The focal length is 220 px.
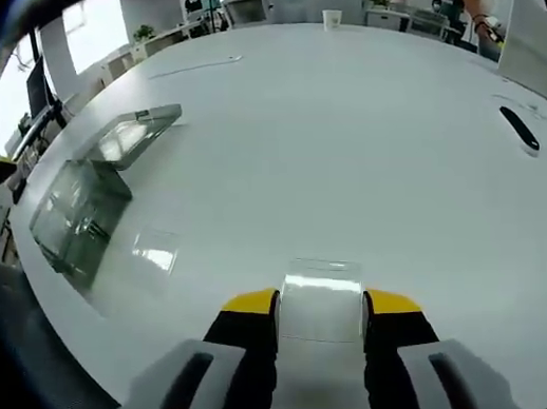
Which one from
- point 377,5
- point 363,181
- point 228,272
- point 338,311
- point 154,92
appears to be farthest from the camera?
point 377,5

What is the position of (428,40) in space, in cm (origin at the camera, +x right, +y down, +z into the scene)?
(59.9, -67.9, 55.4)

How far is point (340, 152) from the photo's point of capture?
0.629 feet

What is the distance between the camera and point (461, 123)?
0.651 feet

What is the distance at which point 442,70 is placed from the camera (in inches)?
12.72

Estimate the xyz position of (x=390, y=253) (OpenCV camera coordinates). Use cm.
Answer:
(7.5, 3.4, 12.9)

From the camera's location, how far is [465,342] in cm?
7.9

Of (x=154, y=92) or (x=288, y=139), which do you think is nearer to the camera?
(x=288, y=139)

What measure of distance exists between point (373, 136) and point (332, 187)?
8.2 cm

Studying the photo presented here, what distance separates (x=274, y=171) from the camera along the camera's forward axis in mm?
190

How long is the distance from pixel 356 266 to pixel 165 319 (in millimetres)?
135

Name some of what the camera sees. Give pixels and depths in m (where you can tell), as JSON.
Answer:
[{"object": "broad white table", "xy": [380, 136], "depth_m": 0.198}, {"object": "paper cup", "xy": [331, 20], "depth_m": 0.558}, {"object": "clear fixture box", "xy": [85, 199]}, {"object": "clear divider", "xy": [320, 303]}, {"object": "black remote", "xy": [519, 128]}]

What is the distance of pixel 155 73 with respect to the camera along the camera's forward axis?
532 mm

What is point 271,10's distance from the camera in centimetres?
82.5

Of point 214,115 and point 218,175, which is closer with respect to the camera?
point 218,175

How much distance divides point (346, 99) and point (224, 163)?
6.85 inches

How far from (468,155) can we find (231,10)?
236.1cm

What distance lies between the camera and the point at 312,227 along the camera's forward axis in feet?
0.50
